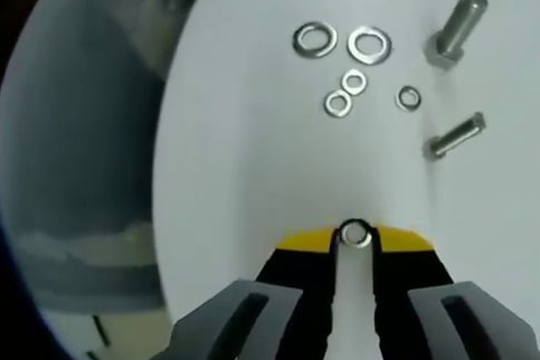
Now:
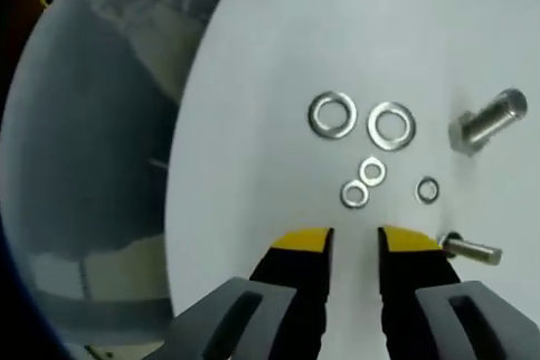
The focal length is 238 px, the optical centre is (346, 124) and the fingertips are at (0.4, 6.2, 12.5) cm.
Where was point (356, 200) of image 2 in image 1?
[340, 108]
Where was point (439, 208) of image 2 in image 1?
[421, 114]
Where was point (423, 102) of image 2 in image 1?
[398, 29]
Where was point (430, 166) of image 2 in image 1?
[409, 76]
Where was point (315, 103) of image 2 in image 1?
[299, 31]
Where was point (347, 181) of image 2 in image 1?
[330, 92]
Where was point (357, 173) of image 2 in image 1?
[339, 84]
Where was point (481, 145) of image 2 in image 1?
[455, 58]
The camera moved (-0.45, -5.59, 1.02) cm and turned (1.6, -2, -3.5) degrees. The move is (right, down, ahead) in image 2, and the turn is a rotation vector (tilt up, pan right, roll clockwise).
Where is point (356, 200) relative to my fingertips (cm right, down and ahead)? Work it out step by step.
Match in image 1: (340, 108)
Lens distortion: small
Without the rotation = (340, 108) rotated by (-1.6, 2, 3.5) degrees = (349, 115)
Parallax in y = 115 - 200 = -85 px
Pixels from centre = 115 - 124 = -9 px
Depth = (focal length * move down - pixels from centre * move ahead) / parallax = (238 * (-5.59) - (-9) * 1.02) / (-85) = (-1330.42 - (-9.18)) / (-85) = -1321.24 / (-85) = 15.5 cm
Right of the camera ~ 0.7 cm
Down from the camera ~ 5.2 cm
Offset = (right, down, depth) - fingertips = (0.7, 5.2, 15.5) - (0.4, 6.2, 12.5) = (0.3, -1.0, 3.0) cm
Is that point where the fingertips would close? no
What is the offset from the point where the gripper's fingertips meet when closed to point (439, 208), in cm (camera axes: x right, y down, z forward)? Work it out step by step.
Match in image 1: (421, 114)
Lens distortion: too large to triangulate
Depth by eye ~ 14.6 cm
Right of the camera ~ 6.4 cm
Down from the camera ~ 5.8 cm
Offset = (right, down, depth) - fingertips = (6.4, 5.8, 14.6) - (0.4, 6.2, 12.5) = (6.0, -0.4, 2.1) cm
Is that point where the fingertips would close? no
